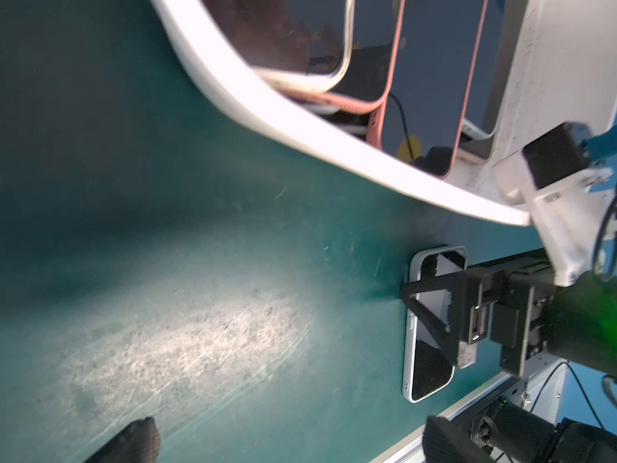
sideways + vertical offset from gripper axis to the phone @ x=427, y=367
The sideways and vertical offset from the gripper's axis to the phone @ x=427, y=367 is 14.1 centimetres to the right and 13.1 centimetres down.
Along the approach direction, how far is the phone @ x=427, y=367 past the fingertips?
The gripper's remaining advance to be level with the phone @ x=427, y=367 is 15.0 centimetres.
